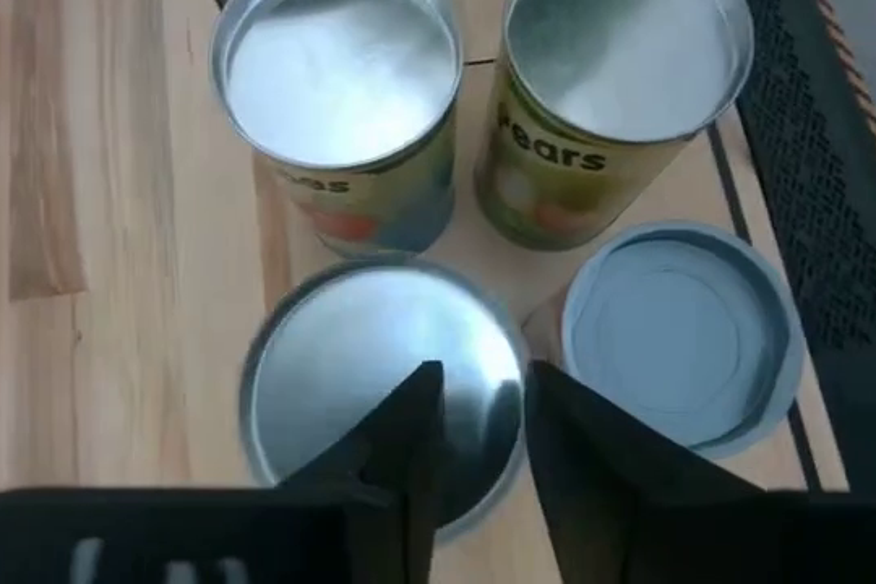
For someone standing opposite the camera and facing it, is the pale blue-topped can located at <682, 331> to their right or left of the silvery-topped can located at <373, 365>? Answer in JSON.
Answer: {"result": "left"}
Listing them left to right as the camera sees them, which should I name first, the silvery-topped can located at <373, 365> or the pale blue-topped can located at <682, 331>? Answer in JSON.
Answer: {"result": "the silvery-topped can"}
